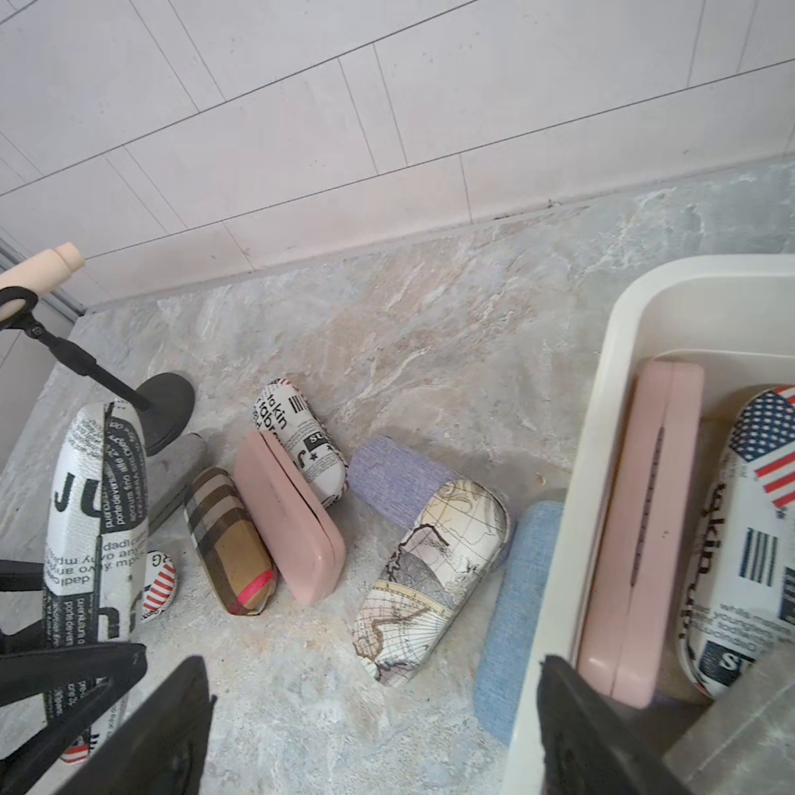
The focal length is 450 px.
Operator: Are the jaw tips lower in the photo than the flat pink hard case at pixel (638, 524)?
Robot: yes
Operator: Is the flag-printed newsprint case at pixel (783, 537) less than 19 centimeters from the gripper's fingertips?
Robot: no
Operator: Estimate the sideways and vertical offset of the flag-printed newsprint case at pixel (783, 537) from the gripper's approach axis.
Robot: 20.3 centimeters to the right, 5.7 centimeters down
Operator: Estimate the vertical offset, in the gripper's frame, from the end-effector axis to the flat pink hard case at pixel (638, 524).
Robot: 4.5 centimeters down
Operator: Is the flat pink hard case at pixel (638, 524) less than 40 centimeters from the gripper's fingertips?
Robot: yes
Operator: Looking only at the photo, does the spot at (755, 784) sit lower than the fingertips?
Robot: yes
